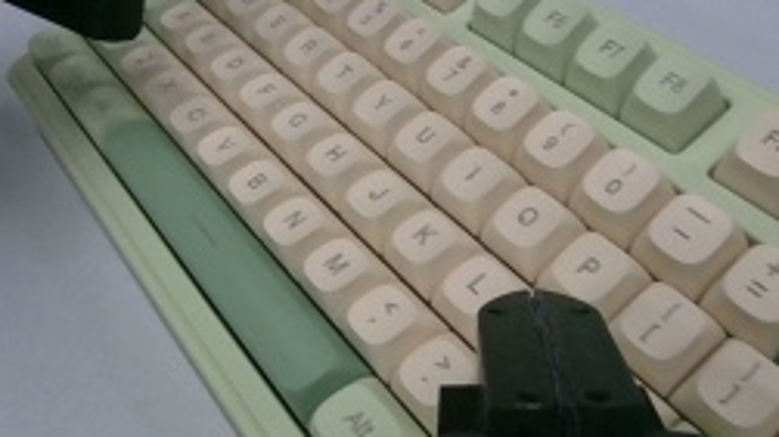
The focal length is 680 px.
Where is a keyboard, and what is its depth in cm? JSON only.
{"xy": [386, 137], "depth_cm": 17.3}
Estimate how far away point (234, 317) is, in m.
0.154
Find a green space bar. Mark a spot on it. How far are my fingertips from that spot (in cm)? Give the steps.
Where the fingertips would meet: at (527, 342), depth ≈ 11.2 cm
Green space bar: at (308, 361), depth ≈ 14.3 cm
Ahead = object depth - fingertip depth = 14.3 - 11.2 = 3.1 cm
Right of the fingertips ≈ -4.4 cm
Down from the fingertips ≈ 0.6 cm
Straight-line distance = √(ahead² + right² + down²) = √(3.1² + (-4.4)² + 0.6²) = 5.4 cm
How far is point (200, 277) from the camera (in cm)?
16.2
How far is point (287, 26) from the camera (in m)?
0.204
